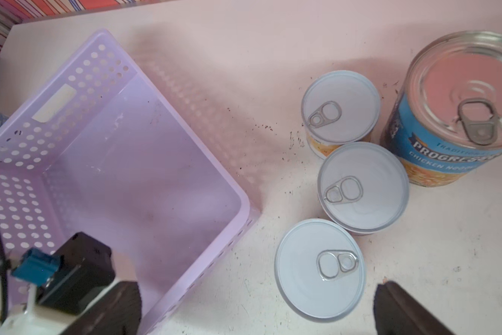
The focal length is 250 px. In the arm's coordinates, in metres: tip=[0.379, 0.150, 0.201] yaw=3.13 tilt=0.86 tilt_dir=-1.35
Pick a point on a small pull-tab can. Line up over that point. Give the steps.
Small pull-tab can: at (324, 269)
Spot straight below the gripper: (302, 275)
Gap right in the image ≈ 0.020 m
Gap up in the image ≈ 0.004 m
Image right, in the arm's axes = (cos(yaw), sin(yaw)) = (cos(3.13), sin(3.13)) = (-1.000, 0.012)
Image up, in the arm's axes = (-sin(yaw), cos(yaw)) = (-0.012, -1.000)
Move = gap right × image right + gap up × image up = 0.020 × (-1.000, 0.012) + 0.004 × (-0.012, -1.000) = (-0.020, -0.004) m
New position = tip + move = (0.379, 0.150) + (-0.020, -0.004) = (0.359, 0.146) m
Length of the move = √((-0.020)² + (-0.004)²) = 0.02040 m
Already lined up (within 0.02 m)? 0.02040 ≥ 0.02, so no
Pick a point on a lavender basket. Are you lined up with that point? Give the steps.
Lavender basket: at (131, 162)
Spot straight below the gripper: (302, 275)
Gap right in the image ≈ -0.253 m
Gap up in the image ≈ 0.133 m
Image right, in the arm's axes = (cos(yaw), sin(yaw)) = (cos(3.13), sin(3.13)) = (-1.000, 0.012)
Image up, in the arm's axes = (-sin(yaw), cos(yaw)) = (-0.012, -1.000)
Move = gap right × image right + gap up × image up = -0.253 × (-1.000, 0.012) + 0.133 × (-0.012, -1.000) = (0.251, -0.136) m
New position = tip + move = (0.379, 0.150) + (0.251, -0.136) = (0.630, 0.014) m
Length of the move = √(0.251² + (-0.136)²) = 0.285 m
Lined up (within 0.02 m)? 0.285 ≥ 0.02, so no
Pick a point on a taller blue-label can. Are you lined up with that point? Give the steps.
Taller blue-label can: at (468, 111)
Spot straight below the gripper: (302, 275)
Gap right in the image ≈ 0.127 m
Gap up in the image ≈ 0.104 m
Image right, in the arm's axes = (cos(yaw), sin(yaw)) = (cos(3.13), sin(3.13)) = (-1.000, 0.012)
Image up, in the arm's axes = (-sin(yaw), cos(yaw)) = (-0.012, -1.000)
Move = gap right × image right + gap up × image up = 0.127 × (-1.000, 0.012) + 0.104 × (-0.012, -1.000) = (-0.128, -0.102) m
New position = tip + move = (0.379, 0.150) + (-0.128, -0.102) = (0.251, 0.048) m
Length of the move = √((-0.128)² + (-0.102)²) = 0.164 m
Lined up (within 0.02 m)? 0.164 ≥ 0.02, so no
